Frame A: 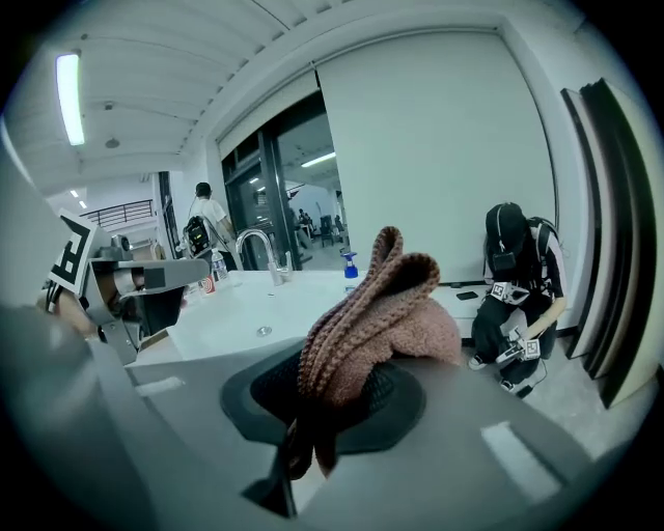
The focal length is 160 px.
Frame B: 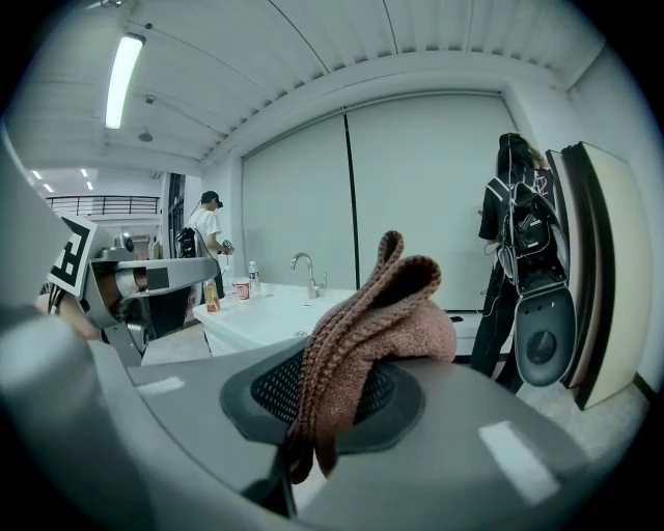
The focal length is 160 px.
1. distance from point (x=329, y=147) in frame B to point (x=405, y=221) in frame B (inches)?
I get 43.7 inches.
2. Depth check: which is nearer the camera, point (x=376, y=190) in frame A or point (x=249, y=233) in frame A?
Point (x=249, y=233) in frame A, it seems.
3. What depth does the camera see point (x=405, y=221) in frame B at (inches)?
Looks like 48.7 inches.
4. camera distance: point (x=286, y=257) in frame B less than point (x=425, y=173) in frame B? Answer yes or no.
no
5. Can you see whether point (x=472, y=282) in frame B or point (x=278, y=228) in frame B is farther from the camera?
Point (x=278, y=228) in frame B, it's more distant.
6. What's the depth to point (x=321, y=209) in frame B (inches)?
Maybe 61.2 inches.
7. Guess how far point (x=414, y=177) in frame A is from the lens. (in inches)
It's 35.4 inches away.
